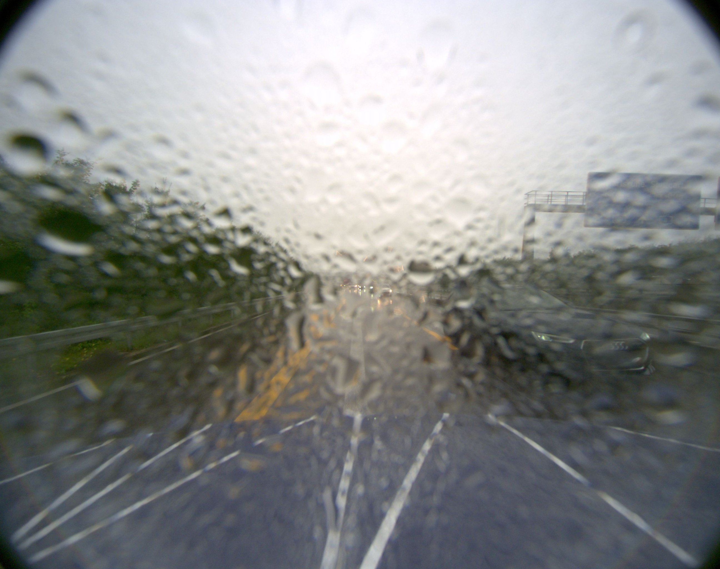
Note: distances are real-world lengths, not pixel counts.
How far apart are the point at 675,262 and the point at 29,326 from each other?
54615 millimetres

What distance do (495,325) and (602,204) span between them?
930 inches

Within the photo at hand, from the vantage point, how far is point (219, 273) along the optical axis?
59.4ft

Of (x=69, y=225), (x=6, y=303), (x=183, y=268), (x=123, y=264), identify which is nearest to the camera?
(x=6, y=303)

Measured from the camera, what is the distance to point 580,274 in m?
42.6

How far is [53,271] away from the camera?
8.57 meters

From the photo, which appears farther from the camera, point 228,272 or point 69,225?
point 228,272

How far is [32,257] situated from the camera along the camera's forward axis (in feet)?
24.2

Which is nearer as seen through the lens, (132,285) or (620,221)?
(132,285)

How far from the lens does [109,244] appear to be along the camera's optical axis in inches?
432

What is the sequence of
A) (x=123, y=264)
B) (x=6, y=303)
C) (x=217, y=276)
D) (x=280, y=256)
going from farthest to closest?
1. (x=280, y=256)
2. (x=217, y=276)
3. (x=123, y=264)
4. (x=6, y=303)

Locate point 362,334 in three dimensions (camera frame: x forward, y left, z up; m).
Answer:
(8.31, -0.04, -1.56)

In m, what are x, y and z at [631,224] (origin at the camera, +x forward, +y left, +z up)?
(20.10, -21.47, 5.02)

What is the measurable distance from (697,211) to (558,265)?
31.8m

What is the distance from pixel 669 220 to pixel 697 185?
131 inches

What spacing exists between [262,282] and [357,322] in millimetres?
20695

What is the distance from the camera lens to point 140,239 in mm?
12394

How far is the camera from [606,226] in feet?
65.8

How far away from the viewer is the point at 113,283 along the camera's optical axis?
32.2 ft

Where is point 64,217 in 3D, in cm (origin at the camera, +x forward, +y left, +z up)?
(831, 975, 229)

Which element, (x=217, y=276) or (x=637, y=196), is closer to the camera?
(x=217, y=276)

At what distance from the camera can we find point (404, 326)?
9.45 meters

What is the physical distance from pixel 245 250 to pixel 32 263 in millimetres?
16594
